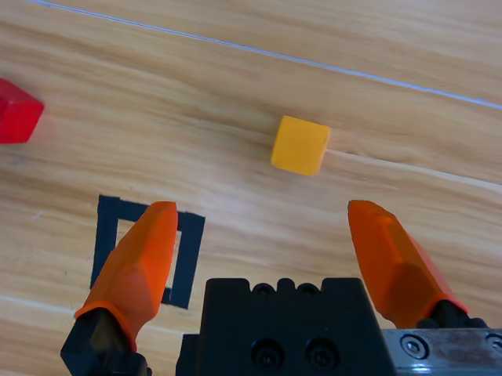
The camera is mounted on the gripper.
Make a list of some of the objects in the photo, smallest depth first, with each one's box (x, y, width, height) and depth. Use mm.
1. yellow cube: [271, 116, 59, 59], 235 mm
2. red cube: [0, 78, 44, 66], 250 mm

